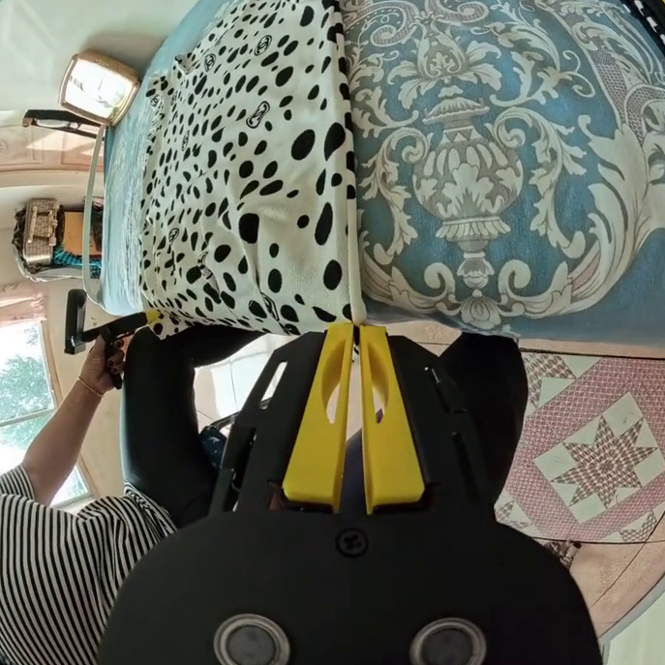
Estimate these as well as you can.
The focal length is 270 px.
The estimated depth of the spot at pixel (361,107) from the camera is 23 centimetres.
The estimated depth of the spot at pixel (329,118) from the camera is 23 centimetres.
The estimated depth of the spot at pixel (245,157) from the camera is 33 centimetres.
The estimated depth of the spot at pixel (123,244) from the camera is 88 centimetres.
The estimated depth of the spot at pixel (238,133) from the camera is 35 centimetres.
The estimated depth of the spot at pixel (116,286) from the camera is 99 centimetres.
